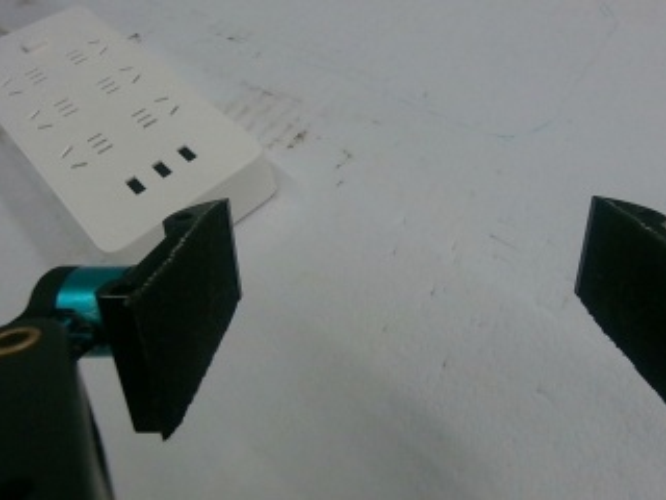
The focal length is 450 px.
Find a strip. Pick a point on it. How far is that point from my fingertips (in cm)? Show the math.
Where the fingertips would meet: at (407, 276), depth ≈ 11.2 cm
Strip: at (109, 130), depth ≈ 23.2 cm
Forward = object depth - fingertip depth = 23.2 - 11.2 = 12.0 cm
Right of the fingertips ≈ -14.4 cm
Down from the fingertips ≈ -6.8 cm
Total distance = sqrt(forward^2 + right^2 + down^2) = sqrt(12.0^2 + (-14.4)^2 + (-6.8)^2) = 19.9 cm
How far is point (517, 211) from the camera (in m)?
0.226
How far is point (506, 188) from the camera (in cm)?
23.5
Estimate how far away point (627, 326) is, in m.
0.093
